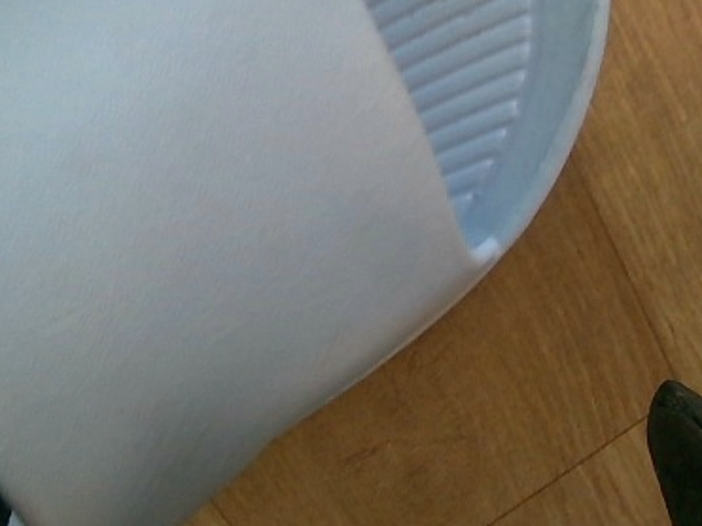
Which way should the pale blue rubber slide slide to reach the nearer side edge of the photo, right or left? left
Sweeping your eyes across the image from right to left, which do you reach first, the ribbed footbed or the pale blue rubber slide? the ribbed footbed
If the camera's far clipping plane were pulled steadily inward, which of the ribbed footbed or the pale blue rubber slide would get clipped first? the ribbed footbed
